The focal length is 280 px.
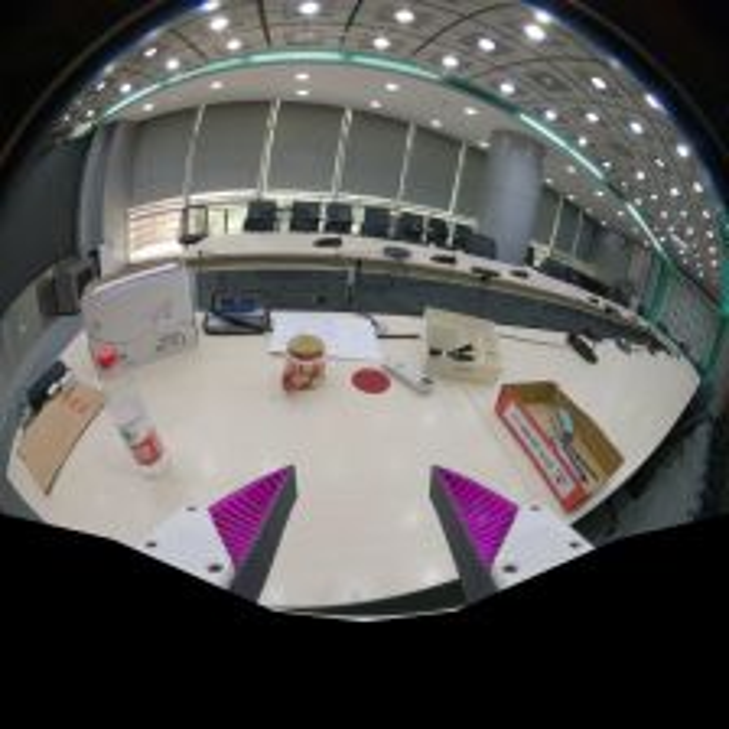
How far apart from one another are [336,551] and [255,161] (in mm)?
5344

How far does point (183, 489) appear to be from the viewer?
1.134 ft

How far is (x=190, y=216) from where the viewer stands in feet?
12.189

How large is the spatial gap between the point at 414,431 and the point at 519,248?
4505mm

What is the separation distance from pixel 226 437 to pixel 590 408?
101.7cm

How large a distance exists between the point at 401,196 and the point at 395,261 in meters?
4.121

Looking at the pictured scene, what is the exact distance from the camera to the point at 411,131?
4.159 metres

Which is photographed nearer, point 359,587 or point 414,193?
point 359,587

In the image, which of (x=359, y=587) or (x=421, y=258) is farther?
(x=421, y=258)

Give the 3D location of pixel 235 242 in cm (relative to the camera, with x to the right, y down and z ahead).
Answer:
(-102.4, -94.7, 192.4)

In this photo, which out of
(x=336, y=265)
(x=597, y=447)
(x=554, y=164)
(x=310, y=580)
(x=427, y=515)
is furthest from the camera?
(x=554, y=164)

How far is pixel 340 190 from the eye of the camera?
4573 millimetres

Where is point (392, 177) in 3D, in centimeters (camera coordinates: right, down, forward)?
(50.8, -364.4, 470.7)

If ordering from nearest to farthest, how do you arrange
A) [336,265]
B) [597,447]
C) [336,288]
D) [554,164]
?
[597,447]
[336,265]
[336,288]
[554,164]

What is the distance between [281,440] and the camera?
0.478 metres

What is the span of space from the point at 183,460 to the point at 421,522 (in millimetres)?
404

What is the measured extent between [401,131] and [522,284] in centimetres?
438.0

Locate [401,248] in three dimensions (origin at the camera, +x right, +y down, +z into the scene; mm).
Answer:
(276, -884, 2074)

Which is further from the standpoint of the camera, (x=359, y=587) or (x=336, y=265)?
(x=336, y=265)

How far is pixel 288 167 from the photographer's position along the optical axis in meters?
3.965

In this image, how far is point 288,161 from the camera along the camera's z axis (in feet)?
12.773

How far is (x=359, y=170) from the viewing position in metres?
4.442

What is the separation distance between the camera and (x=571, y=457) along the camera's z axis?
0.500 m
